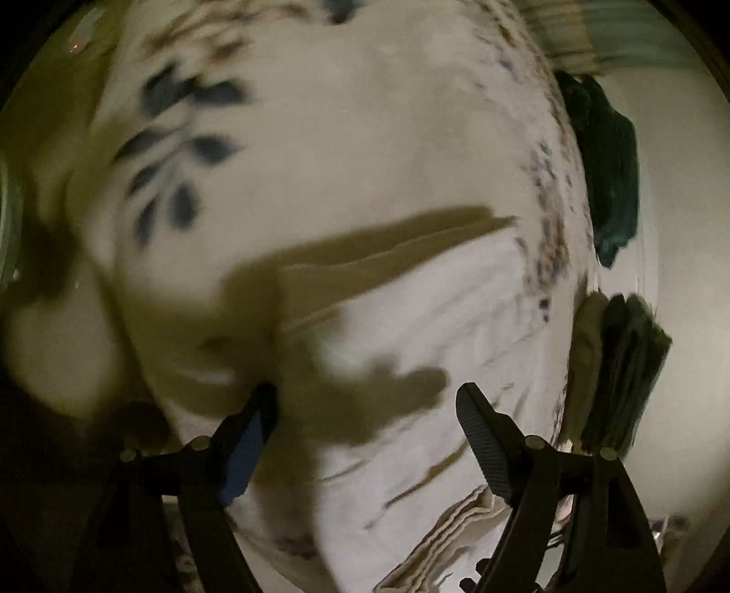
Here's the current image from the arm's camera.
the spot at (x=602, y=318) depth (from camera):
0.379m
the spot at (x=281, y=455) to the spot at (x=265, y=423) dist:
0.019m
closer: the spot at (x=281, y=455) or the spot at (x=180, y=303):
The spot at (x=180, y=303)
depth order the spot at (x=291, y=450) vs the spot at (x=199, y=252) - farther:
The spot at (x=291, y=450)
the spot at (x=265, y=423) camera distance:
0.092m
